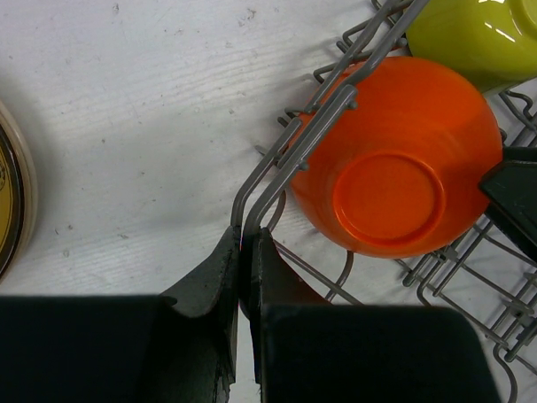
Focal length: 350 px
Which side edge of the image, left or right, would the yellow-green bowl at (479, 27) reach if pushed sideways along the longest route out?
A. right
B. left
Answer: B.
Should the operator aim the camera further right or left to frame the yellow-green bowl at (479, 27) in the middle?
A. left
B. right
Answer: B.
